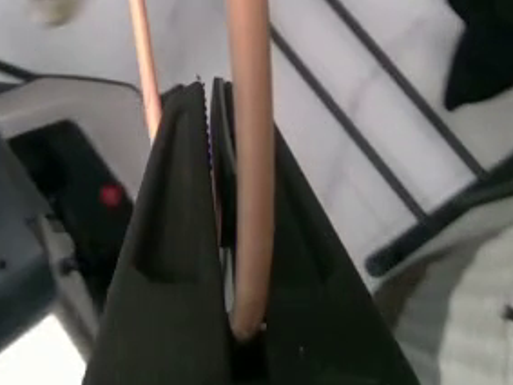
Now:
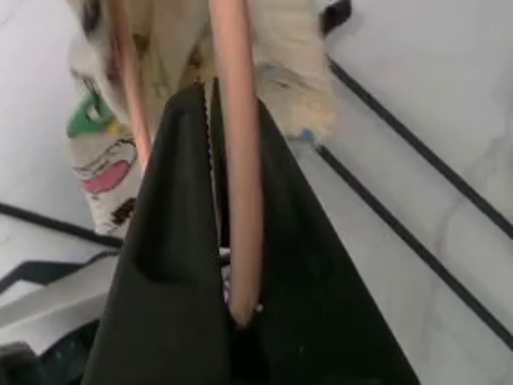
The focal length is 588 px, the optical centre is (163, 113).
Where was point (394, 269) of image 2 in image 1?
[310, 127]
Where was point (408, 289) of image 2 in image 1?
[321, 146]
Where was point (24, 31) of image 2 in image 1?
out of view
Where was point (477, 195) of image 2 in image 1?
[393, 67]
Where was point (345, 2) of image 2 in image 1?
out of view
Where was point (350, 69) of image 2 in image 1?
out of view
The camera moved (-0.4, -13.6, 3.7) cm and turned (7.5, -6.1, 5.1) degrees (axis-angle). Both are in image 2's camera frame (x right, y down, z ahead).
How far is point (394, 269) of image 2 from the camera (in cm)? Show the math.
Match in image 1: (310, 127)
Lens distortion: small
Corrected for the turn = (310, 127) rotated by (-7.5, 6.1, -5.1) degrees = (385, 190)
Disparity in y = 190 − 269 = -79 px
Pixels from centre = 190 − 113 = 77 px
Depth = (focal length × move down − pixels from centre × move ahead) / disparity = (588 × (-13.6) − 77 × 3.7) / (-79) = (-7996.8 − 284.9) / (-79) = -8281.7 / (-79) = 104.8 cm
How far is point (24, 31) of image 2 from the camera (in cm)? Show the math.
Match in image 1: out of view, so can't triangulate
Depth ≈ 133.1 cm
